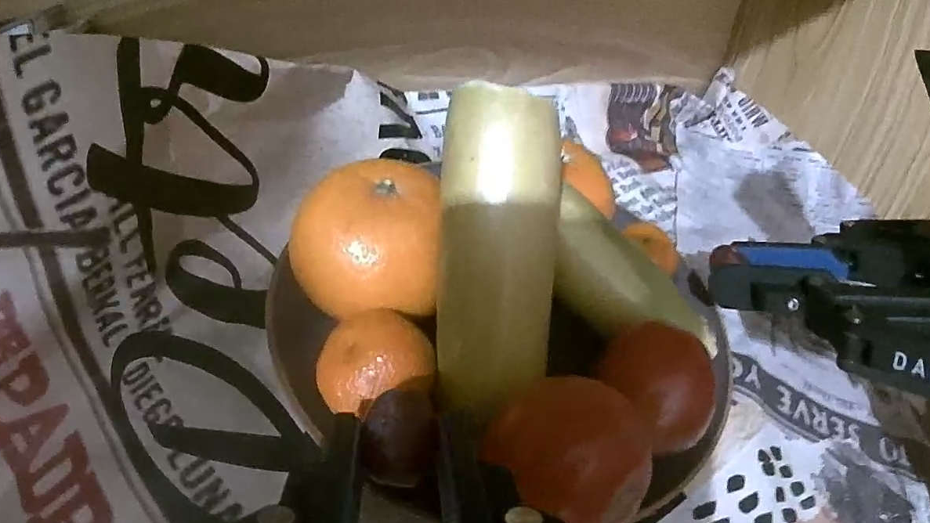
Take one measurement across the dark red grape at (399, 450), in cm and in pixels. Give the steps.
True size ≈ 2.7 cm
Opposite edges: (398, 387), (400, 487)
Apparent size = √((400 - 398)² + (487 - 387)²) = 100 px
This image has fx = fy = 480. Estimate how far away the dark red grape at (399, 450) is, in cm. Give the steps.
Depth = focal length · true size / apparent size = 480 · 2.7 / 100 = 13.0 cm
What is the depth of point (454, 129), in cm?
13.8
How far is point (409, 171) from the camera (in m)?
0.172
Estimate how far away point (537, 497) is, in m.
0.098
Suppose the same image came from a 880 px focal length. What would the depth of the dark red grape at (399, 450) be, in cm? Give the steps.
Depth = focal length · true size / apparent size = 880 · 2.7 / 100 = 23.8 cm
